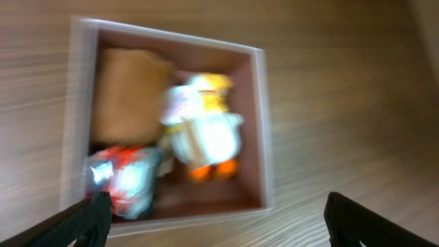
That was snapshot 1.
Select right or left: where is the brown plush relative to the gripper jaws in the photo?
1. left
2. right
1
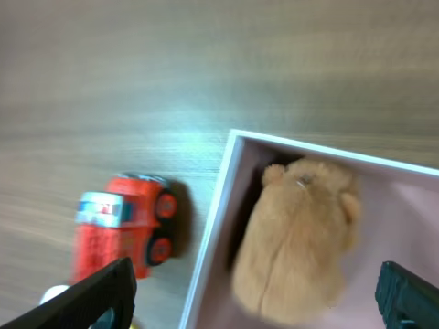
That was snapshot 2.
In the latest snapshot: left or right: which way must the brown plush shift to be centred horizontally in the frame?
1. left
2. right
1
